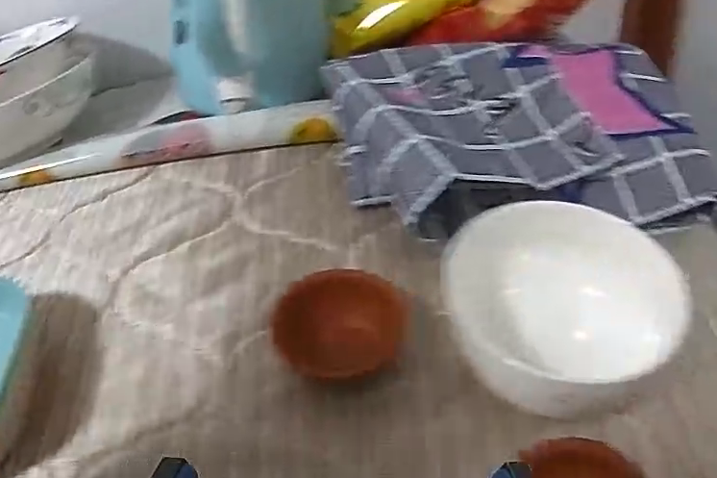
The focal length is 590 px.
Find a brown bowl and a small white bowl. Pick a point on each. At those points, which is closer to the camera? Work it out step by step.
Brown bowl: at (340, 321), depth ~ 32.3 cm
Small white bowl: at (9, 65), depth ~ 40.9 cm
Comparison: 32.3 < 40.9
Closer: brown bowl
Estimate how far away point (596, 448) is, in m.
0.239
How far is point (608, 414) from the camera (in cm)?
28.5
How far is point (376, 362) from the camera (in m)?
0.300
